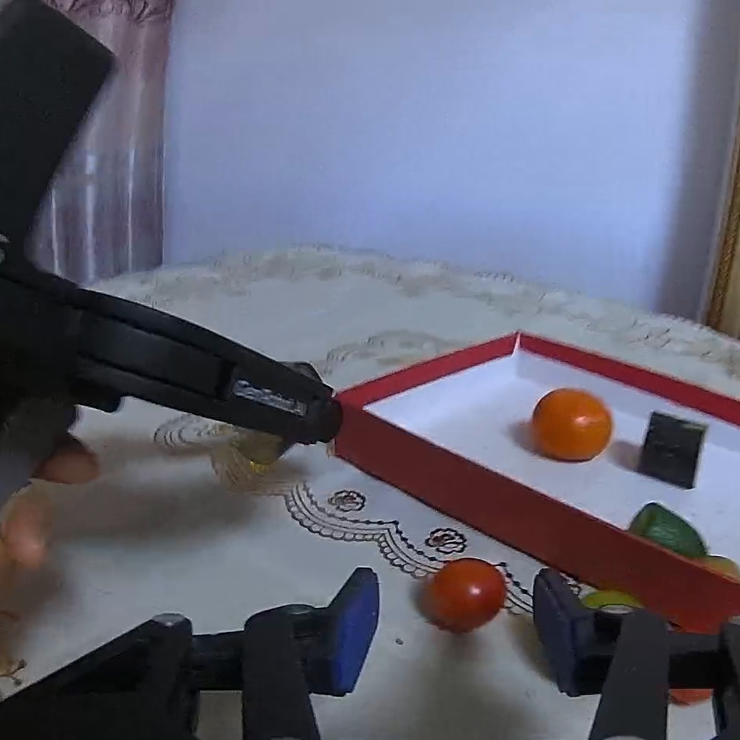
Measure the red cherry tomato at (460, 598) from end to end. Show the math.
Real size ~ 3.1 cm
Opposite edges: (432, 623), (497, 567)
Apparent size = sqrt((497 - 432)**2 + (623 - 567)**2) = 86 px
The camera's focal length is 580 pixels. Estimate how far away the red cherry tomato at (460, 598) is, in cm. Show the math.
Distance = focal length * real size / apparent size = 580 * 3.1 / 86 = 20.9 cm
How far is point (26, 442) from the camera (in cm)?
11.7
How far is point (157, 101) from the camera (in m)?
1.068
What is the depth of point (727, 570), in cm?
20.5
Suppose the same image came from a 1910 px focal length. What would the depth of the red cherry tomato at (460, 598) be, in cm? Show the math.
Distance = focal length * real size / apparent size = 1910 * 3.1 / 86 = 68.8 cm
